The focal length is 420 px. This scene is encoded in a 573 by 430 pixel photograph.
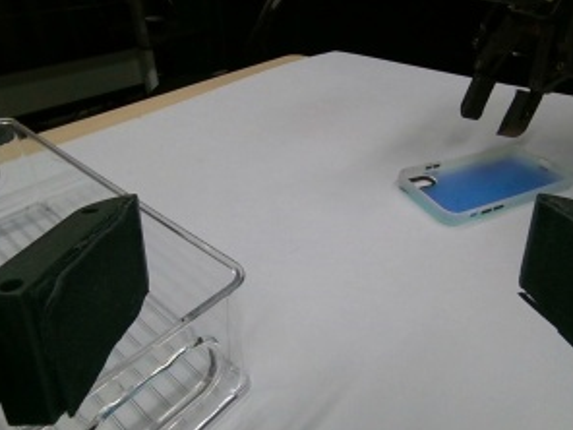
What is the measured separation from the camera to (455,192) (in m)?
0.35

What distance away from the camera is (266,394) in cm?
20.7

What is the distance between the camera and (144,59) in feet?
5.63

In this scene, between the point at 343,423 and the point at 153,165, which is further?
the point at 153,165

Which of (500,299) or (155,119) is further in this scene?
(155,119)

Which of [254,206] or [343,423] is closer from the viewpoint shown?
[343,423]

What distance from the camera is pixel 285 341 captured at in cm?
23.3

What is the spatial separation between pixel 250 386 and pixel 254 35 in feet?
2.65

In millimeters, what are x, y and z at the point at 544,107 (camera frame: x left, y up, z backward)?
(-324, 135, -507)

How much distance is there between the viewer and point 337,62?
67.5 cm

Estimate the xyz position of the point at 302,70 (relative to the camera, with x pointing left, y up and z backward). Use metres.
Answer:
(-0.026, 0.222, -0.644)

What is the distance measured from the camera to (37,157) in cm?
31.6

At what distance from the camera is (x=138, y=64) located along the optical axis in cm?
175.6

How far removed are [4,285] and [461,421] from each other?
19.7cm

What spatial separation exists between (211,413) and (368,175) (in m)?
0.25

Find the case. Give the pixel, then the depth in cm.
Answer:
(484, 181), 36.2 cm

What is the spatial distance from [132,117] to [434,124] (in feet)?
1.22

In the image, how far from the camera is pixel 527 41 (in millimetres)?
337
